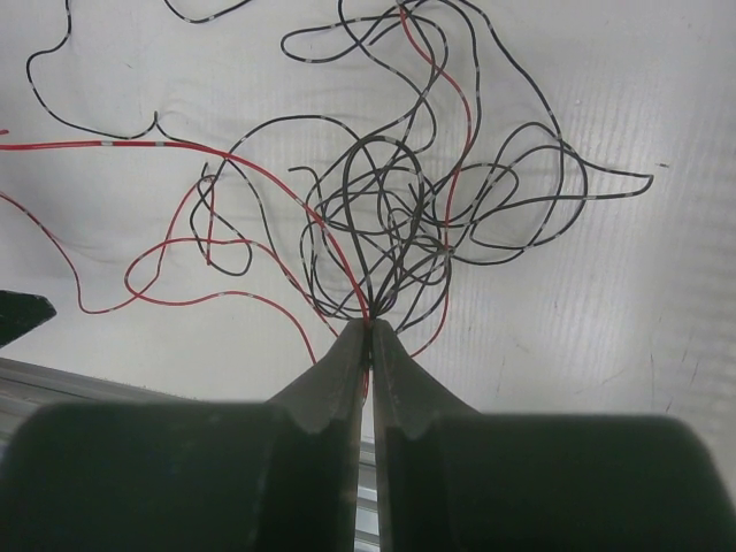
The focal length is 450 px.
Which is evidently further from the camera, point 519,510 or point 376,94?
point 376,94

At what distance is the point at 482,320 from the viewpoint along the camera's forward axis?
0.253 m

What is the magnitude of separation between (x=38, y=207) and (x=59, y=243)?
0.095 feet

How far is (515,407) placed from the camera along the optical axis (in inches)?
10.32

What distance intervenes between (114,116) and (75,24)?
58 mm

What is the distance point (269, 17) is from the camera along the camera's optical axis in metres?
0.246

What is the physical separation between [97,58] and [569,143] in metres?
0.287

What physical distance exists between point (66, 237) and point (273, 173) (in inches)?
7.08

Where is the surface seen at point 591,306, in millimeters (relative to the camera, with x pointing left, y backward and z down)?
(-116, -235, 17)

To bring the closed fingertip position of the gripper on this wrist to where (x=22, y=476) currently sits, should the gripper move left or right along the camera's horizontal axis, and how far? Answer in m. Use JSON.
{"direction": "left", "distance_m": 0.023}

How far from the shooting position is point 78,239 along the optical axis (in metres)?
0.324

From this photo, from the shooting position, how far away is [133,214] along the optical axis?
30.5cm

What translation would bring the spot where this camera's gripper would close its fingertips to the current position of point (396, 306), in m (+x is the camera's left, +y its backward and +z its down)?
(-0.016, -0.118, 0.002)

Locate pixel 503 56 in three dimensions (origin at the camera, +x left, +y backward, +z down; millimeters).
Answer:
(-64, -217, -105)

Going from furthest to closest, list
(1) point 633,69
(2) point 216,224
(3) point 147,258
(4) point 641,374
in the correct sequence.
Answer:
1. (3) point 147,258
2. (2) point 216,224
3. (4) point 641,374
4. (1) point 633,69

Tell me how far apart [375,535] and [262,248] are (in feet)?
0.723

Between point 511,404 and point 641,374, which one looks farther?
point 511,404

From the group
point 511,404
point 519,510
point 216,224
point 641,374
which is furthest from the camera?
point 216,224

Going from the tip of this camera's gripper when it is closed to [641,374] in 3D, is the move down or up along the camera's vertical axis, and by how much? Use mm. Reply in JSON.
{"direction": "down", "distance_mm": 37}

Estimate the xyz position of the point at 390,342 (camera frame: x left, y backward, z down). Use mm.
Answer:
(-5, -119, 18)

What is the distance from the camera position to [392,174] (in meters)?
0.246

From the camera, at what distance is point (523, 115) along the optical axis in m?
0.221

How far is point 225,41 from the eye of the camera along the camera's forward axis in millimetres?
256

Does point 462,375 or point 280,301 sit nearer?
point 462,375

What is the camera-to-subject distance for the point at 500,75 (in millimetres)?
219

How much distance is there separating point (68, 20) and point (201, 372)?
0.245 m

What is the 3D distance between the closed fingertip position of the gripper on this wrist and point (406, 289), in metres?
0.116
